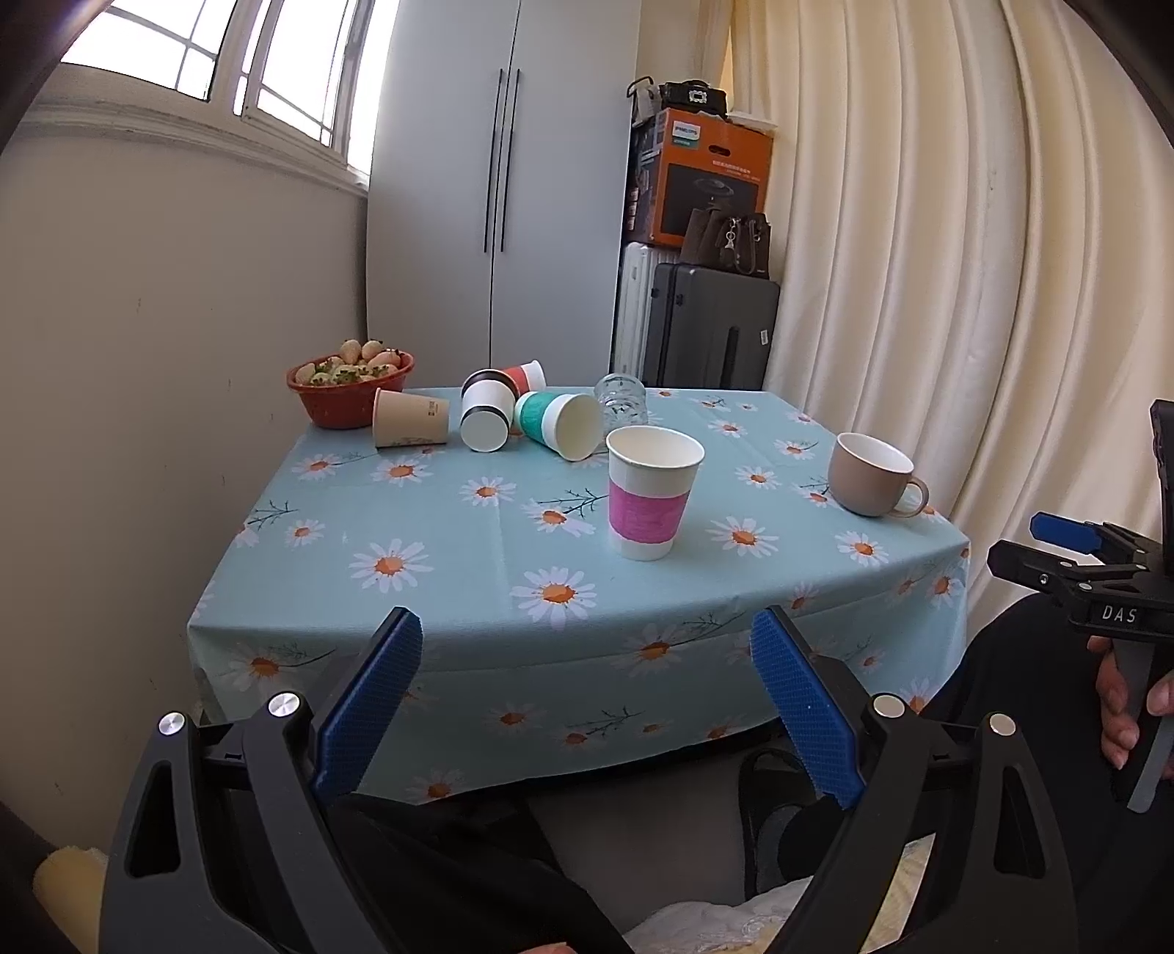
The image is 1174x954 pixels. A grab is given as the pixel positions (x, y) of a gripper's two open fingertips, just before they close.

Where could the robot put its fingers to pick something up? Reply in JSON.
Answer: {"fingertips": [[588, 488], [708, 507]]}

